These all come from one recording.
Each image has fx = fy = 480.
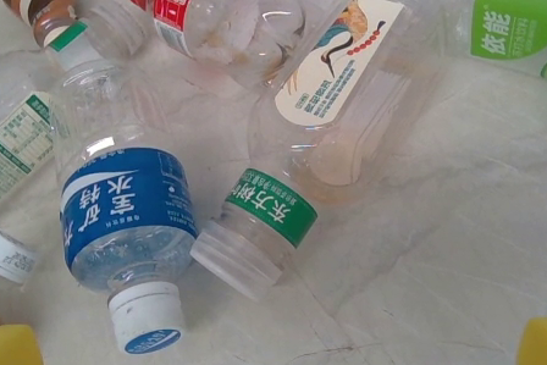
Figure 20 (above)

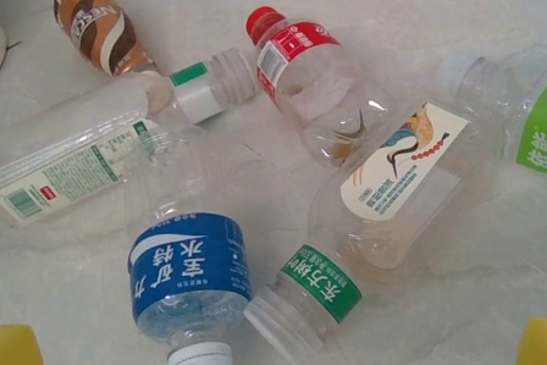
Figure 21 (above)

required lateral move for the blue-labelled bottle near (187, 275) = left
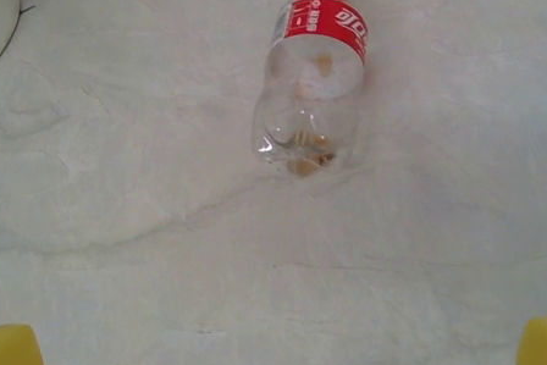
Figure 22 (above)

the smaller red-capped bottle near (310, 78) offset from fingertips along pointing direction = 0.193 metres
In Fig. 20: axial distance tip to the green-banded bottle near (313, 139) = 0.125 metres
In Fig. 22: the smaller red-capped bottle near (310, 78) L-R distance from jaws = 0.021 metres right
